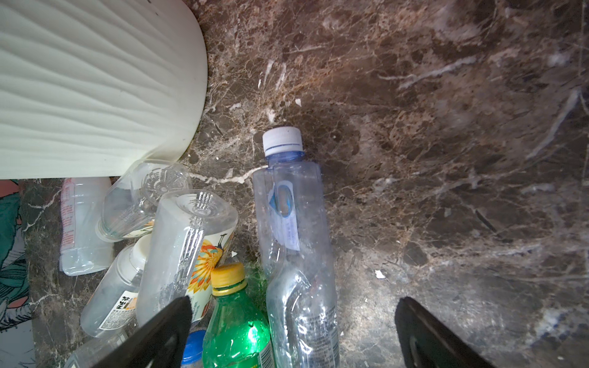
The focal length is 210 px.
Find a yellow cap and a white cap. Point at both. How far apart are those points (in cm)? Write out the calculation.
Yellow cap: at (228, 275), depth ≈ 18.2 cm
White cap: at (281, 139), depth ≈ 15.7 cm
Gap across the image ≈ 11.6 cm
Depth gap = 18.2 - 15.7 = 2.5 cm
Distance = √(gap across the image² + depth gap²) = √(11.6² + 2.5²) = 11.9 cm
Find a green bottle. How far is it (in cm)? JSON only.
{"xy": [236, 344], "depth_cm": 17.0}
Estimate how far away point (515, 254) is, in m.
0.13
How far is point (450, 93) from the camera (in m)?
0.15
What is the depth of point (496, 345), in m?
0.14
